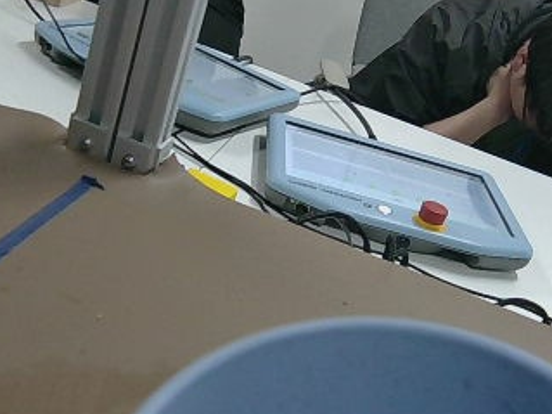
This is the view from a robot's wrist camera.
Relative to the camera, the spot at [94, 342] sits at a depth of 39 centimeters.
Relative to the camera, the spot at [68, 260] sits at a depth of 44 centimeters.
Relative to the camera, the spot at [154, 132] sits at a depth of 54 centimeters.
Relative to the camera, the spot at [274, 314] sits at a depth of 46 centimeters.
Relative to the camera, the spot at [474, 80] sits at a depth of 139 centimeters.
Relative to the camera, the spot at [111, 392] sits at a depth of 36 centimeters.
